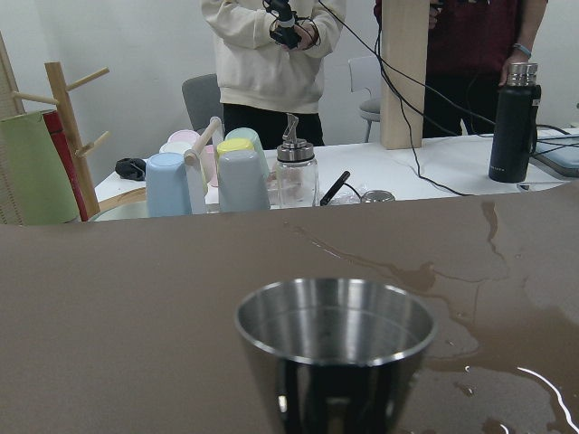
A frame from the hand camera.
depth at point (119,411): 10.3 inches
lens-to-point (345,414) distance: 7.3 inches
spatial distance point (337,197) to point (474,35): 36.0 inches
point (474,35) or point (406,250) farther away: point (474,35)
real distance point (119,411) to point (464,66): 57.1 inches
